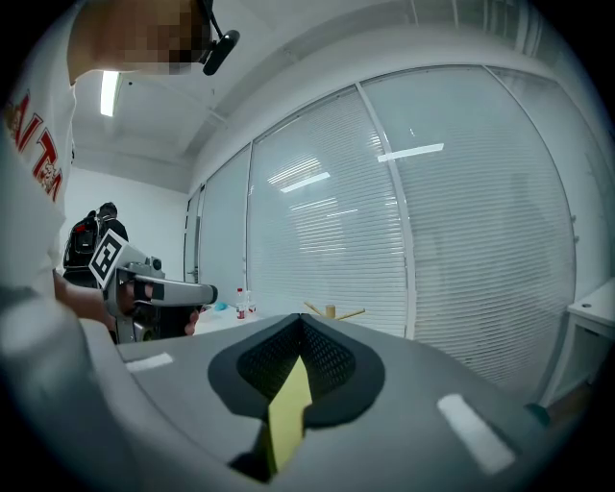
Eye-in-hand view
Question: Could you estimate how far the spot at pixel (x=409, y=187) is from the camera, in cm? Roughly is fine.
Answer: 56 cm from the camera.

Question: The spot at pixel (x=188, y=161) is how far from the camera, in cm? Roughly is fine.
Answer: It's about 231 cm away.

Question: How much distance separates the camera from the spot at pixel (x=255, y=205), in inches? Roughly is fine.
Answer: It's about 43 in away.

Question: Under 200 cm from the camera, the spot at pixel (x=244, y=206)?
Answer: yes

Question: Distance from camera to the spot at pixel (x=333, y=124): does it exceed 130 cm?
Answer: no

